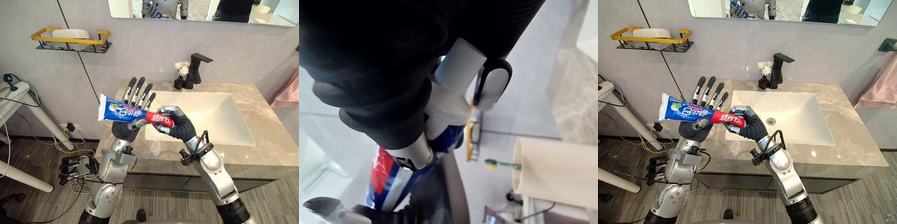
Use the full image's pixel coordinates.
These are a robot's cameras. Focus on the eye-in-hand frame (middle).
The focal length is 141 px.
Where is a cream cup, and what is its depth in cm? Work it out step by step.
Position in the image: (558, 174)
Edges: (553, 201), (560, 142)
Span in the image = sqrt((560 - 553)^2 + (201 - 142)^2) = 59 px
True span ≈ 8.1 cm
Depth = focal length * true span / span in the image = 141 * 8.1 / 59 = 19.4 cm
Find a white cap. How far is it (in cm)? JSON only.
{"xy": [455, 77], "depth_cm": 8.5}
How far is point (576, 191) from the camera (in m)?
0.17
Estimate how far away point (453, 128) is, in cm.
9.8
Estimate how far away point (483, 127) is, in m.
0.69
